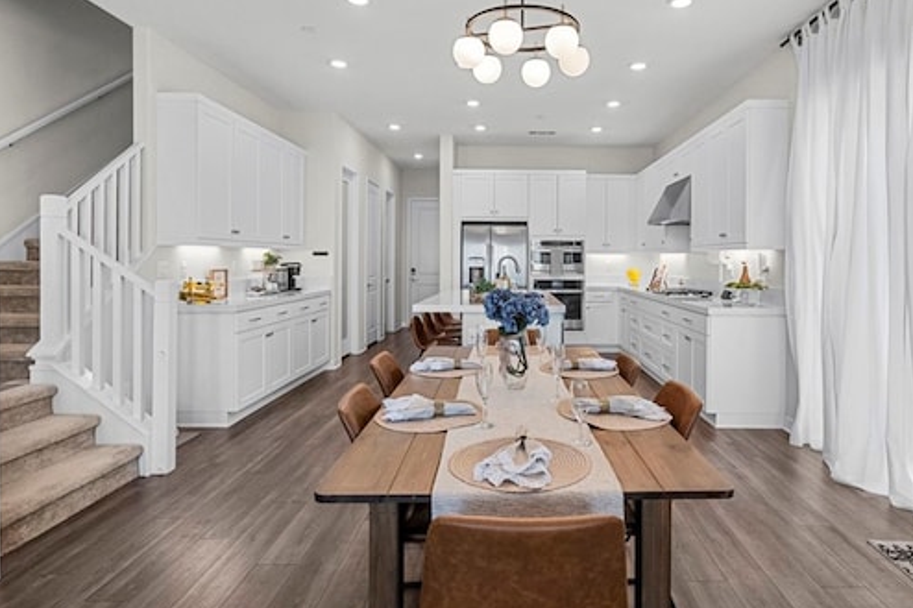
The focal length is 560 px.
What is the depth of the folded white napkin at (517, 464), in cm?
142.4
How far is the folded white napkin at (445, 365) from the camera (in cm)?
267.0
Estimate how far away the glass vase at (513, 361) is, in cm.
228.9
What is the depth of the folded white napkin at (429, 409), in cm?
194.4
